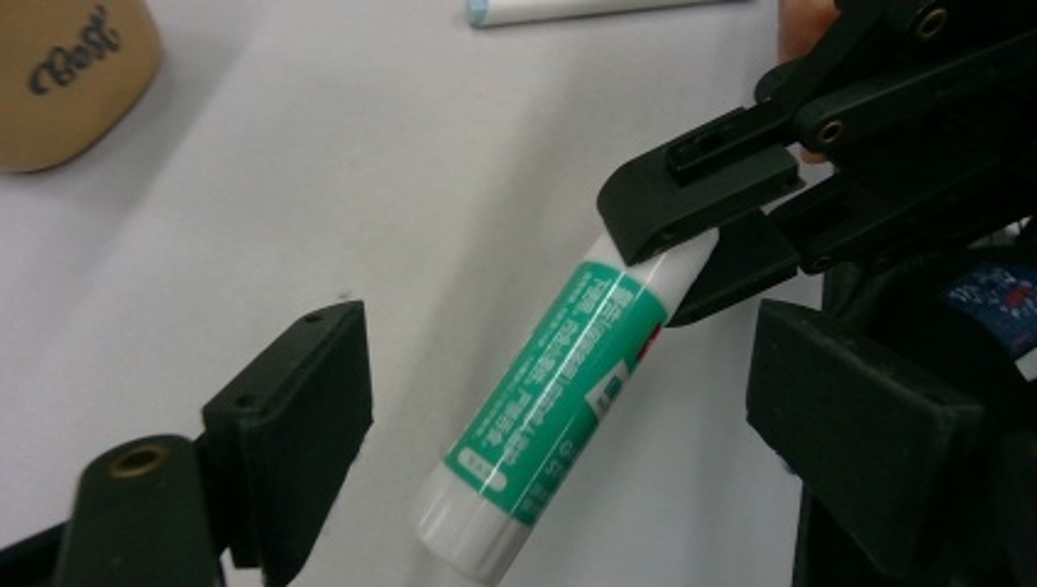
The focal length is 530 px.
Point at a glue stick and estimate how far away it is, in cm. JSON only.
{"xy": [490, 485], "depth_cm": 10.6}
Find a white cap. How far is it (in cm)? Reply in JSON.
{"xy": [465, 529], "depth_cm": 10.4}
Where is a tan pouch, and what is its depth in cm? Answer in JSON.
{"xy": [81, 47], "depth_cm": 16.4}
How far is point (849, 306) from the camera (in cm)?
21.9
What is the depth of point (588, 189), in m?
0.210
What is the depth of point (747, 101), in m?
0.238
